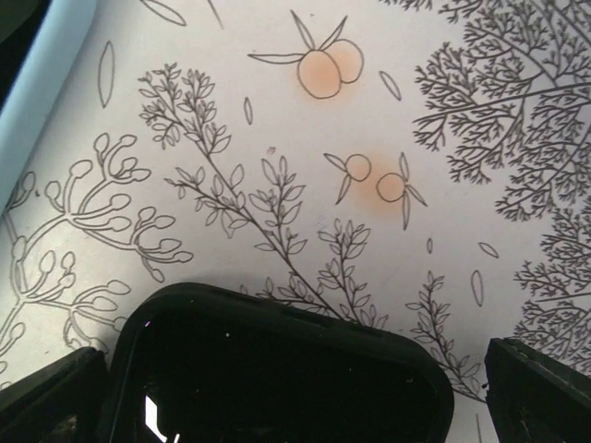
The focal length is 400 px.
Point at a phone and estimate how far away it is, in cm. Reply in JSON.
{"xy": [243, 369], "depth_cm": 9.3}
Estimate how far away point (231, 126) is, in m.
0.09
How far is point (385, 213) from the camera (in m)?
0.09
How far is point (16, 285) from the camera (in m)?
0.09
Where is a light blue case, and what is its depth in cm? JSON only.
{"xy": [66, 23], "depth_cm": 7.8}
